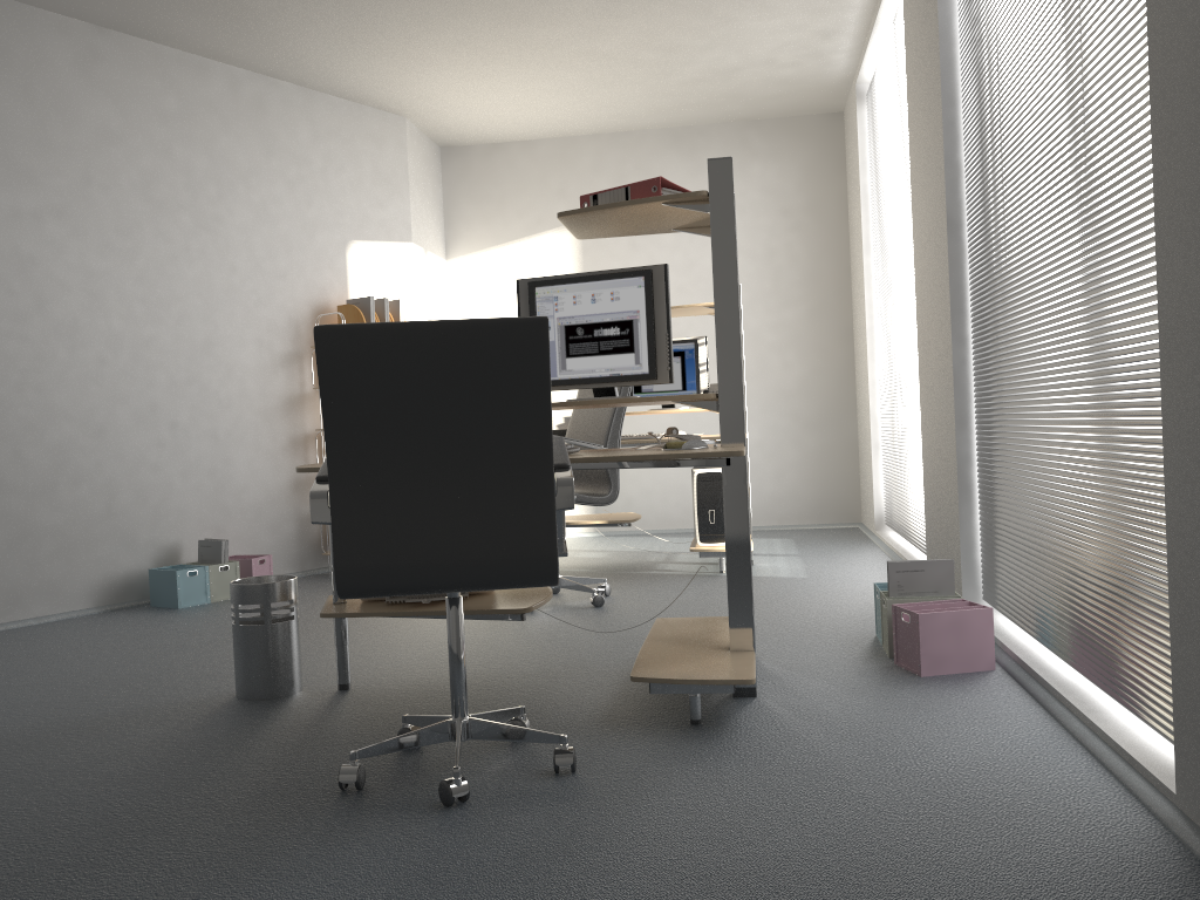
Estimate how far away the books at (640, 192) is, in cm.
330.2
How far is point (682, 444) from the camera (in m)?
2.897
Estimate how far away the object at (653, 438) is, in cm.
319.2
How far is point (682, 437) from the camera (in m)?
3.096
